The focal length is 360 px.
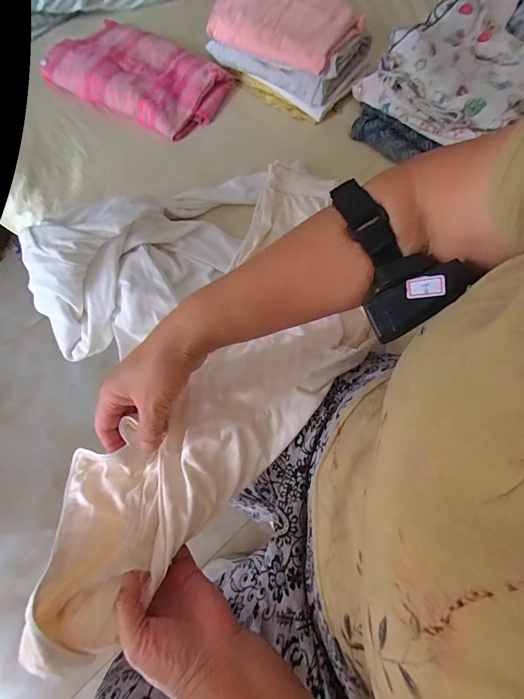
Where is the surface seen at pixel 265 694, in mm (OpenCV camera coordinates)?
(2, 230, 241)

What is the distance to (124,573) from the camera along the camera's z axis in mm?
291

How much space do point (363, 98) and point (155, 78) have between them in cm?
43.0

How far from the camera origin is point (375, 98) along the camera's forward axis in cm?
72.1

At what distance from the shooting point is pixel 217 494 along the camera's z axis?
33.9 cm

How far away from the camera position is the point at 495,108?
61.0 cm

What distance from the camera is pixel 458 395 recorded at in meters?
0.166

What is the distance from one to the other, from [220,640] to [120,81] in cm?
89.3

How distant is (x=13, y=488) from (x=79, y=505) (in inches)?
28.59

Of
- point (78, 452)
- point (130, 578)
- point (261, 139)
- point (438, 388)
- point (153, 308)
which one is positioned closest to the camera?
point (438, 388)

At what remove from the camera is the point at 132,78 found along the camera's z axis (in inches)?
28.14

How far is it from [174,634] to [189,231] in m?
0.510

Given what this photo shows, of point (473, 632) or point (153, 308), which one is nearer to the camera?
point (473, 632)

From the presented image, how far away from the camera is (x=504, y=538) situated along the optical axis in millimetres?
137

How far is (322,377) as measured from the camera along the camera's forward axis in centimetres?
37.3

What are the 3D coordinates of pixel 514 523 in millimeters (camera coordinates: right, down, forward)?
(96, 66, 137)

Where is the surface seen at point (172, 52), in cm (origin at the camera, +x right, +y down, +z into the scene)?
(-18.4, -61.2, 74.7)

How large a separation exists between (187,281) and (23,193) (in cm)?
36.5

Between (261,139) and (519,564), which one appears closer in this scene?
(519,564)

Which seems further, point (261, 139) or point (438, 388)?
point (261, 139)

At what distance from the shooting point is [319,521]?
0.285 m

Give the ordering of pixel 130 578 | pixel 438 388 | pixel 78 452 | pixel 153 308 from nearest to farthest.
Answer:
pixel 438 388, pixel 130 578, pixel 78 452, pixel 153 308

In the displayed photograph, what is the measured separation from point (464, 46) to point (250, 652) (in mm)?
990
